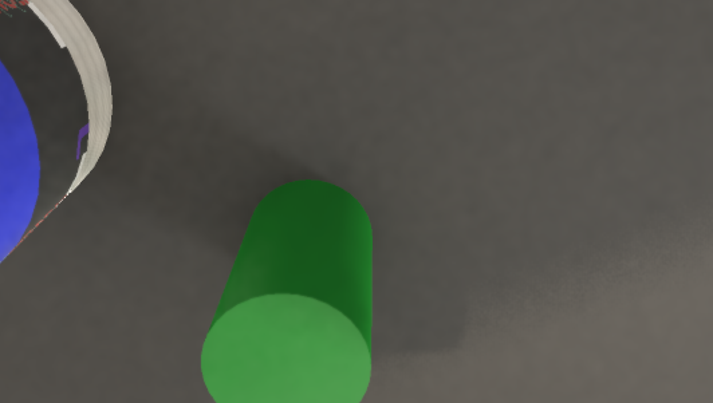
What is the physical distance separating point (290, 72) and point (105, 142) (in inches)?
1.82

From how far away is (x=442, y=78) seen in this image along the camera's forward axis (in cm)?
16.7

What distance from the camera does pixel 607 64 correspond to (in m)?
0.165

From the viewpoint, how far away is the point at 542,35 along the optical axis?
6.39 inches

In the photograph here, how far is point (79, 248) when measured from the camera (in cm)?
18.6

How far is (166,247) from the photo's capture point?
0.185 metres

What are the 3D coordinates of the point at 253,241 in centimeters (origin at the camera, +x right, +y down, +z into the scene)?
(-2.1, 0.8, 15.3)

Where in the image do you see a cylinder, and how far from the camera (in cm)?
(295, 313), 12.9 cm

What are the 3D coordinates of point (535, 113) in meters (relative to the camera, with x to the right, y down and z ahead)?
(0.041, -0.020, 0.169)

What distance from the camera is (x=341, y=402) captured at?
13.6 cm

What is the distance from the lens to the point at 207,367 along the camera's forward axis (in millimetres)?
133

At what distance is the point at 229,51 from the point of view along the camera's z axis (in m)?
0.166
